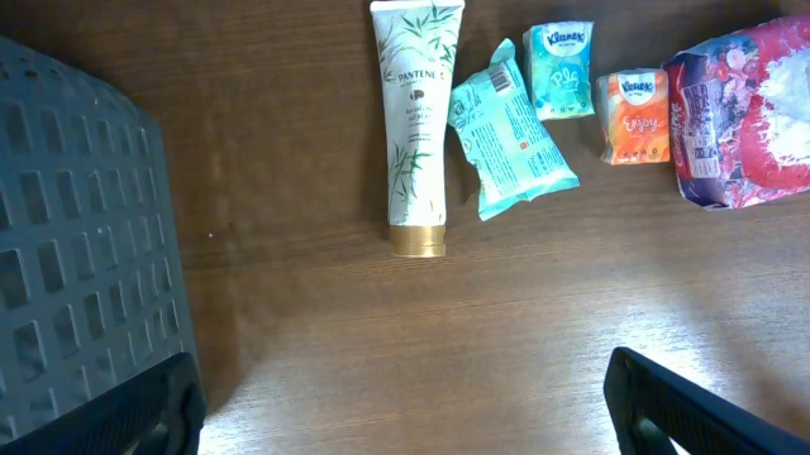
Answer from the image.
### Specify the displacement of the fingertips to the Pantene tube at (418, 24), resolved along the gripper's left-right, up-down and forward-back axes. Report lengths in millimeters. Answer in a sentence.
That's 10 millimeters to the right, 74 millimeters up and 296 millimeters forward.

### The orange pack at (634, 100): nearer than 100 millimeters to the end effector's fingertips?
No

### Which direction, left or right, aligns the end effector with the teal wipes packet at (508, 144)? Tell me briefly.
Right, no doubt.

